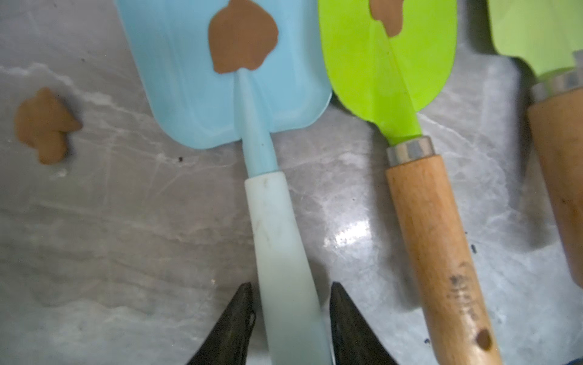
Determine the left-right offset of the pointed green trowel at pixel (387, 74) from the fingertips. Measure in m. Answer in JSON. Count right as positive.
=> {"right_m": 0.042}
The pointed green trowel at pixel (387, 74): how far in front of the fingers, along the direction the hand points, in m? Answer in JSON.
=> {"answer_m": 0.037}
